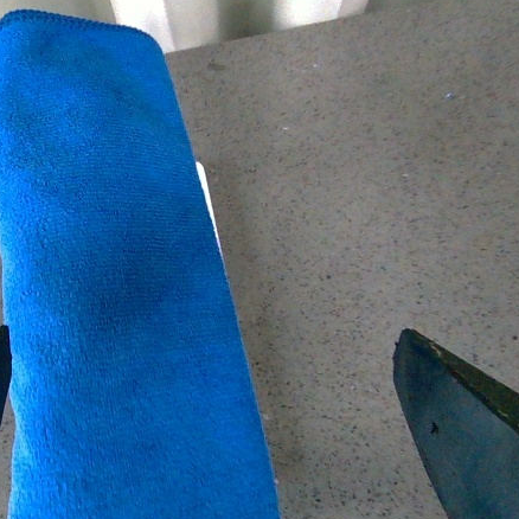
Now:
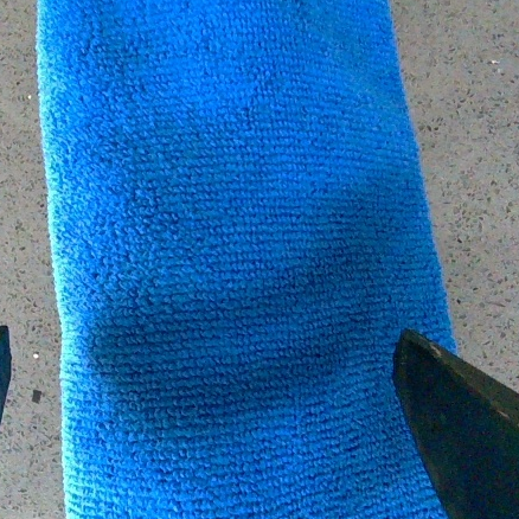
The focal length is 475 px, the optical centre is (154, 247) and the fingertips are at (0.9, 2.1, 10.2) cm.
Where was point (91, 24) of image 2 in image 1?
[12, 106]
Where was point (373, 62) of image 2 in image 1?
[165, 120]
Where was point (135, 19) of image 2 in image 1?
[34, 103]
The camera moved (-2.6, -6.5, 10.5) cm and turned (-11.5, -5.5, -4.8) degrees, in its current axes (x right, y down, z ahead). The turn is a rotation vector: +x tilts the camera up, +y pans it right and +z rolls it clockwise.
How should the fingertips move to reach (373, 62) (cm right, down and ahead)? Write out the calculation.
In image 1: (165, 120)
Lens distortion: small
Corrected for the turn = (165, 120) rotated by (11.5, 5.5, 4.8) degrees = (229, 13)
Parallax in x = 229 − 373 = -144 px
Pixels from centre = 229 − 154 = 75 px
Depth = (focal length × move right − pixels from centre × move ahead) / parallax = (475 × (-2.6) − 75 × 10.5) / (-144) = (-1235 − 787.5) / (-144) = -2022.5 / (-144) = 14.0 cm
Right of the camera = (x − centre x) × depth / focal length = (373 − 154) × 14.0 / 475 = 6.5 cm
Down from the camera = (y − centre y) × depth / focal length = (62 − 247) × 14.0 / 475 = -5.5 cm
Offset = (right, down, depth) − fingertips = (6.5, -5.5, 14.0) − (0.9, 2.1, 10.2) = (5.6, -7.6, 3.8) cm
Between the fingers? no
